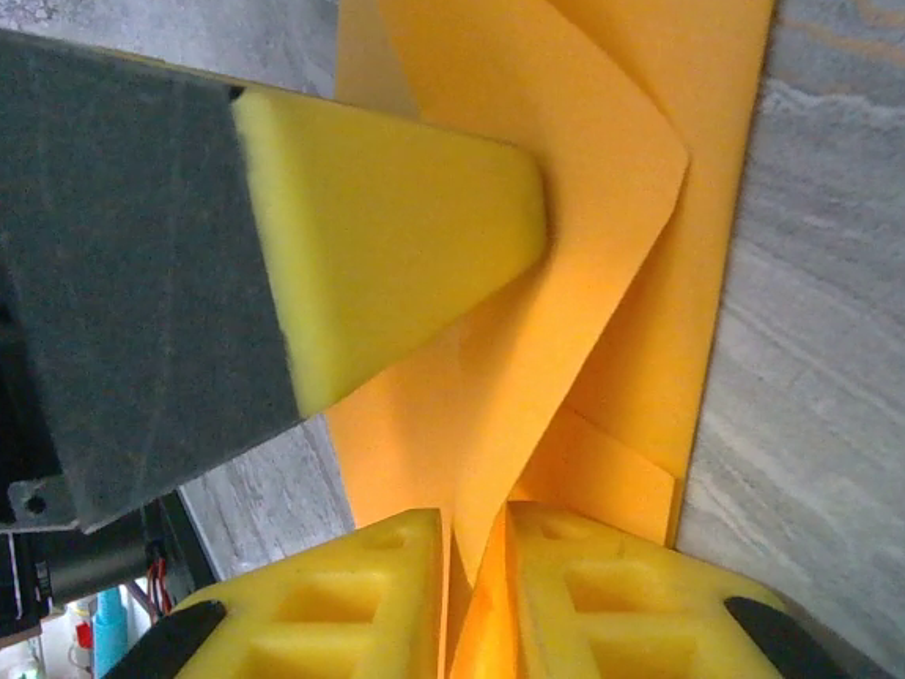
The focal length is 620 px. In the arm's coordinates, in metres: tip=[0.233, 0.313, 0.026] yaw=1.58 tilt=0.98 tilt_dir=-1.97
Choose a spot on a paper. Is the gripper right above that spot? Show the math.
Paper: at (594, 129)
Where the gripper would land: (476, 534)
Gap right in the image ≈ 0.018 m
Gap up in the image ≈ 0.058 m
Image right, in the arm's axes = (cos(yaw), sin(yaw)) = (cos(1.58), sin(1.58)) = (-0.009, 1.000)
Image up, in the arm's axes = (-sin(yaw), cos(yaw)) = (-1.000, -0.009)
Move = gap right · image right + gap up · image up = 0.018 · (-0.009, 1.000) + 0.058 · (-1.000, -0.009) = (-0.058, 0.017) m
Target = tip + move = (0.233, 0.313) + (-0.058, 0.017) = (0.175, 0.330) m
Distance to move = √((-0.058)² + 0.017²) = 0.060 m
Lined up (within 0.02 m)? 0.060 ≥ 0.02, so no
